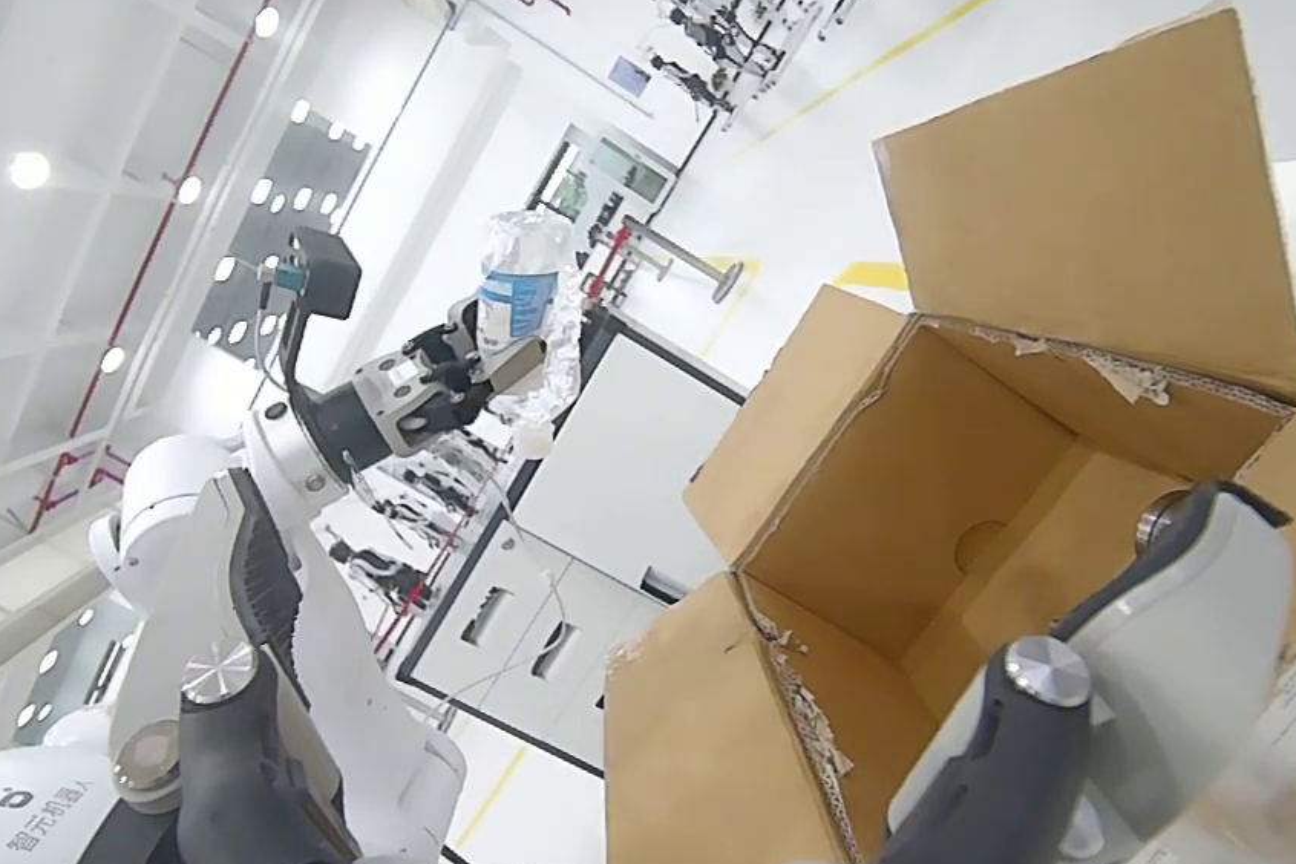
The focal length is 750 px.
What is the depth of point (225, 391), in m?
4.979
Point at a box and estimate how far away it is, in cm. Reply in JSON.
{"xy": [932, 483], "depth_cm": 53.3}
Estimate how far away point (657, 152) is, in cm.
499.2
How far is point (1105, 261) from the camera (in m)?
0.322
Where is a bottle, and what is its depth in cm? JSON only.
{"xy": [530, 291], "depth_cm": 49.5}
